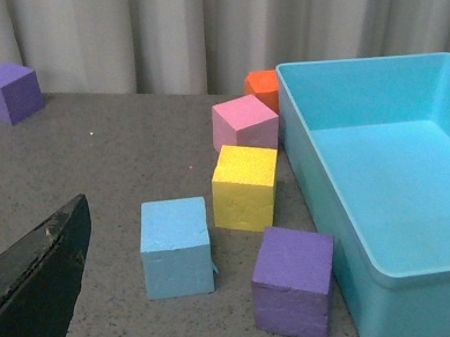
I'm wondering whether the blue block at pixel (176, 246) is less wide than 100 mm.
yep

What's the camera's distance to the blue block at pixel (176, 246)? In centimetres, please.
37.4

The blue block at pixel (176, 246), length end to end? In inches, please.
3.3

